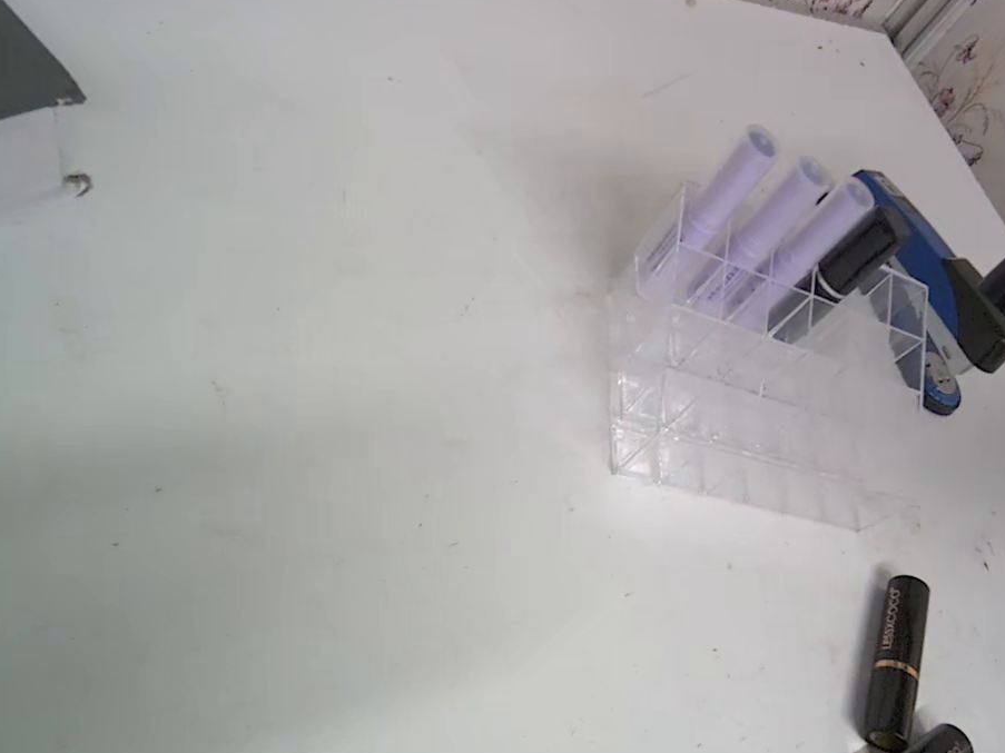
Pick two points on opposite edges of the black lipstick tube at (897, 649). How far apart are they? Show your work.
True size ≈ 7.9 cm
Endpoints: (883, 749), (908, 576)
Apparent size = √((908 - 883)² + (749 - 576)²) = 175 px
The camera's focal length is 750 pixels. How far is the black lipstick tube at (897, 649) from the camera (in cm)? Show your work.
Depth = focal length · true size / apparent size = 750 · 7.9 / 175 = 33.9 cm
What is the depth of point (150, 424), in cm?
24.3
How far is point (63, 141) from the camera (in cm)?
27.0
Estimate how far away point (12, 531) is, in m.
0.213
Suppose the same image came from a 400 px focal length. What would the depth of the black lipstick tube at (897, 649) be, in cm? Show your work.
Depth = focal length · true size / apparent size = 400 · 7.9 / 175 = 18.1 cm
